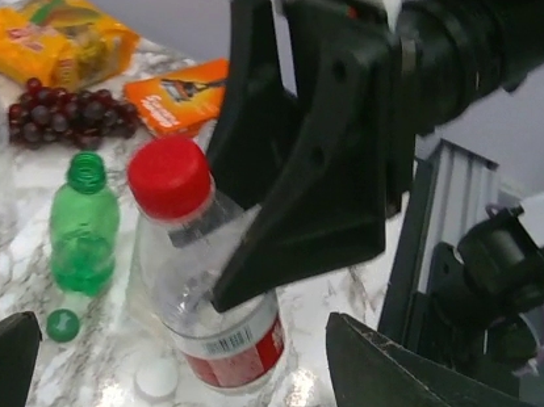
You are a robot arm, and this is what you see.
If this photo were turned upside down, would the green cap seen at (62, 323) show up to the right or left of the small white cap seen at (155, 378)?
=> Right.
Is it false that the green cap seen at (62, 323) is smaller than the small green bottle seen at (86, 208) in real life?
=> No.
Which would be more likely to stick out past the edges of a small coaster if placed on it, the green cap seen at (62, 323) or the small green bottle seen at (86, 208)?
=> The small green bottle.
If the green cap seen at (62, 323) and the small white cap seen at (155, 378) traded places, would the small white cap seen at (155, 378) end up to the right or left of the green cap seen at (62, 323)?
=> Left.
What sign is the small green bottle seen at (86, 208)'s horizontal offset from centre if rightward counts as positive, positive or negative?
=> Negative.
